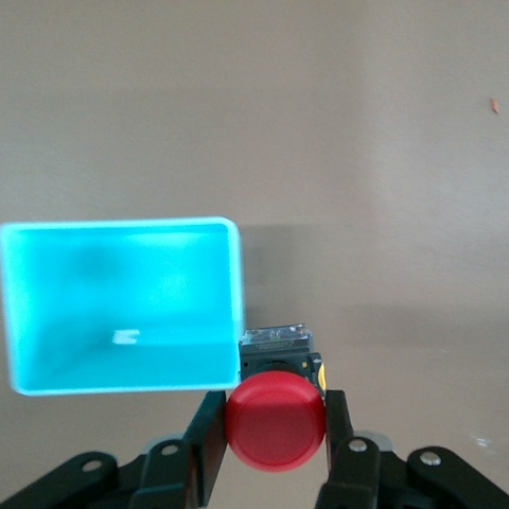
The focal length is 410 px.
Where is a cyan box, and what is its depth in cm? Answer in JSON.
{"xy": [120, 306], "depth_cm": 32.3}
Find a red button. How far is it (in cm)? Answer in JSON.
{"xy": [275, 418], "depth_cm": 14.0}
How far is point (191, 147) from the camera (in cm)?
31.3
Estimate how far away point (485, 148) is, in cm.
32.0
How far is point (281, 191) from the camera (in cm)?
31.8
